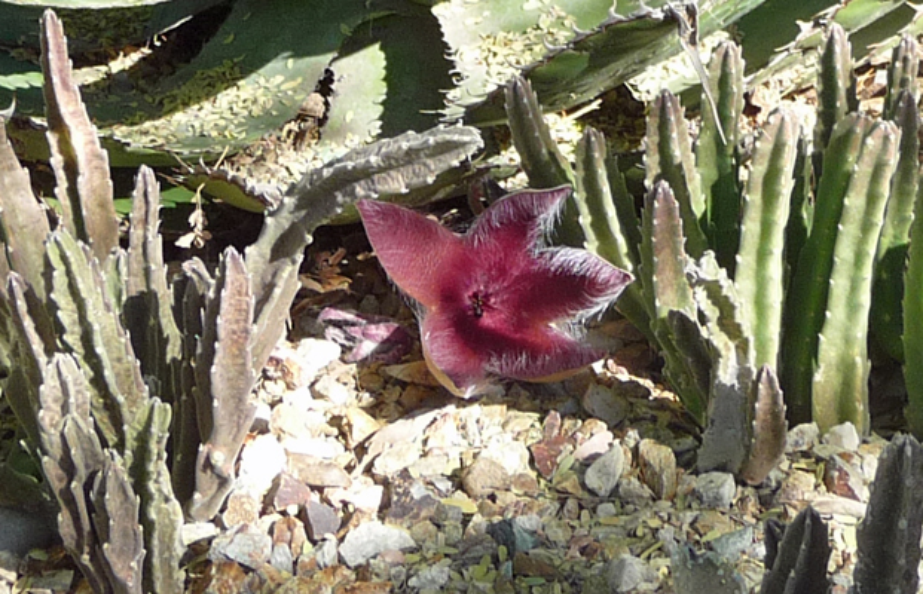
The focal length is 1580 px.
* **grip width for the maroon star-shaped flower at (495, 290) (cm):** 10.7
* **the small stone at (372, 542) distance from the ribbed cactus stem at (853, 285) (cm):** 21.1
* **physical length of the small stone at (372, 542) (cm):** 2.6
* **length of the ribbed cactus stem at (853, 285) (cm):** 11.9
